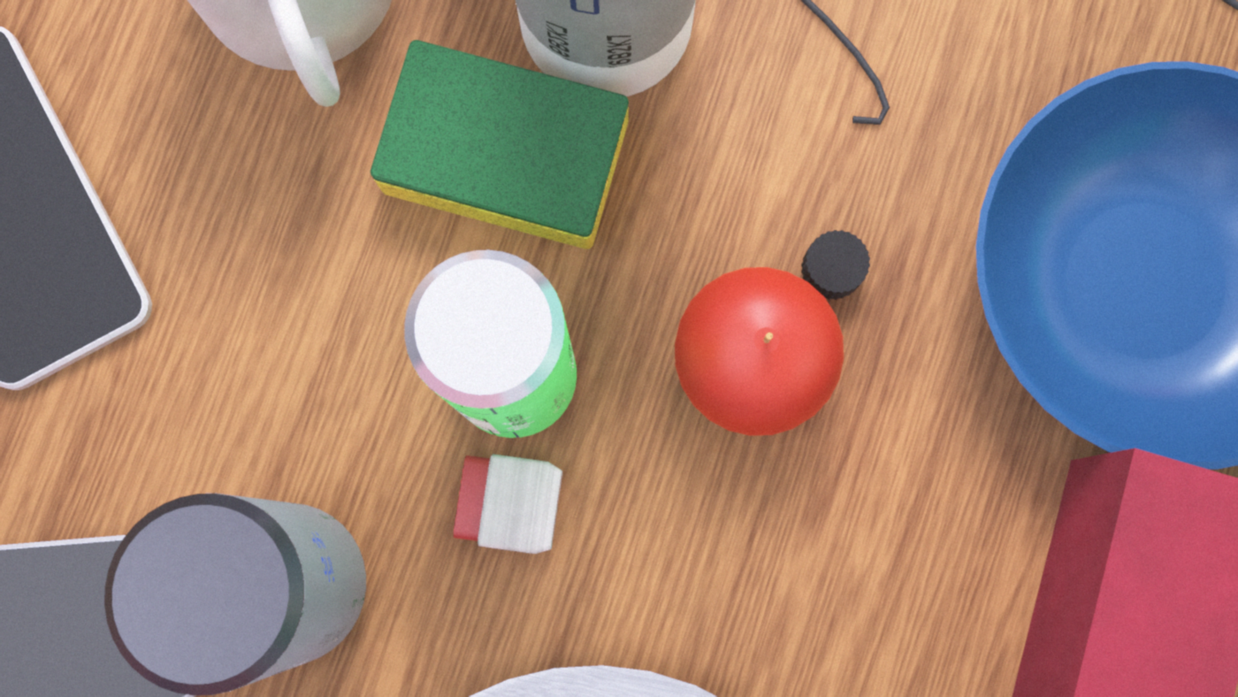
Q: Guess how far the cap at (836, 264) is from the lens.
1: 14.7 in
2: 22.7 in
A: 2
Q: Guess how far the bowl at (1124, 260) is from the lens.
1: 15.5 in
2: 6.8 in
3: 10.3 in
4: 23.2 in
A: 4
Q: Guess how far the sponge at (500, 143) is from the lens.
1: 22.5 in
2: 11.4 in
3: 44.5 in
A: 1
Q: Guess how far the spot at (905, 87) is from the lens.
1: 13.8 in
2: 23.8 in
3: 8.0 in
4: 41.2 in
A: 2
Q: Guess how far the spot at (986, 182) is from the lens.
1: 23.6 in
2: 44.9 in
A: 1
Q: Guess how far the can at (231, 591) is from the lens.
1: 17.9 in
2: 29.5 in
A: 1
